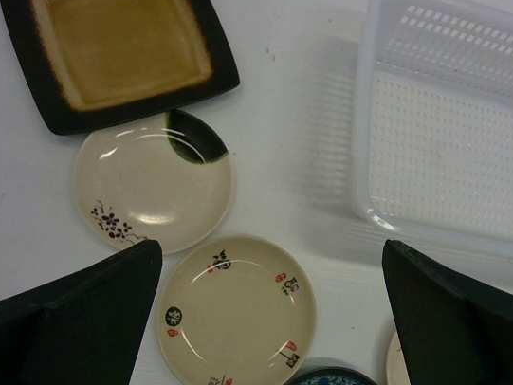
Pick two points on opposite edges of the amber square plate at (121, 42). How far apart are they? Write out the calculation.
Real size: about 20.0 cm
Edge pixels: (19, 60), (212, 7)
Size in the image = sqrt((212 - 19)^2 + (60 - 7)^2) = 200 px
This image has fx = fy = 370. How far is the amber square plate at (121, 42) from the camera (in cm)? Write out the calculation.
Distance from the camera = focal length * real size / size in the image = 370 * 20.0 / 200 = 37.0 cm
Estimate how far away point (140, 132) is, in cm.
37.1
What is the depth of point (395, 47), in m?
0.43
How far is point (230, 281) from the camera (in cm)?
36.1
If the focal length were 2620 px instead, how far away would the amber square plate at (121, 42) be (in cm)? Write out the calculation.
Distance from the camera = focal length * real size / size in the image = 2620 * 20.0 / 200 = 262.0 cm
